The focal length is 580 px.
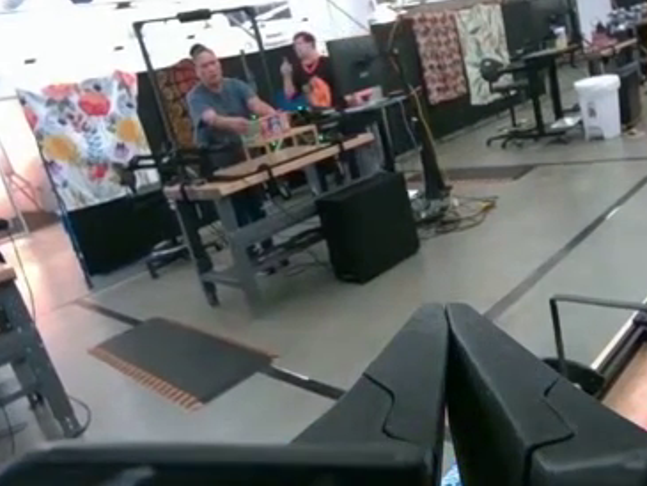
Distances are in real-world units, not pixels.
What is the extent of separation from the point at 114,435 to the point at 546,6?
5169 millimetres

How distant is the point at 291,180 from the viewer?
4.22m

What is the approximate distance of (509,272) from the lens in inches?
126.80

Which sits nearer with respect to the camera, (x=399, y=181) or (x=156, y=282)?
(x=399, y=181)

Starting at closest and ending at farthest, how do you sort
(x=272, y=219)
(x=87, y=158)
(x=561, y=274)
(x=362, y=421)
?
(x=362, y=421) → (x=561, y=274) → (x=272, y=219) → (x=87, y=158)

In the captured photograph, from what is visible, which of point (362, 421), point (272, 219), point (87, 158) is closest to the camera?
point (362, 421)

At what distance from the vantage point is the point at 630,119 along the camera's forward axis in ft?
16.75

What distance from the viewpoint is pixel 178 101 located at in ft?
13.57

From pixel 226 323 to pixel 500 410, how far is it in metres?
3.78

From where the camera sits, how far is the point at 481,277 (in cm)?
326.3

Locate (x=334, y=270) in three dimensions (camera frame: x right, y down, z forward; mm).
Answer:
(85, 188, 4007)

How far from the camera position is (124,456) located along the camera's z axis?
3.7 cm

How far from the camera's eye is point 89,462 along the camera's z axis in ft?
0.12

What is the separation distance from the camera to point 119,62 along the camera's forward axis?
530.2 centimetres

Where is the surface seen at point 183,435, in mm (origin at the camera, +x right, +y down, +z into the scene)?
(-603, 842, 2623)

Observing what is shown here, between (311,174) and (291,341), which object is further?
(311,174)

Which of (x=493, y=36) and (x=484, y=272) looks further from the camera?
(x=493, y=36)

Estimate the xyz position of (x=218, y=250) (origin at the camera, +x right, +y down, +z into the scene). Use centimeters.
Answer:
(-80.0, 5.9, 464.0)

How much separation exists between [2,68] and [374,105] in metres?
3.11

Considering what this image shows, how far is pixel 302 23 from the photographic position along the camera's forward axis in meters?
5.76

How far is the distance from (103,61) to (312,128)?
2.46m

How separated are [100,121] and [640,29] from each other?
494.2 centimetres

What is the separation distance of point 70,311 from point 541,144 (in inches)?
183.48
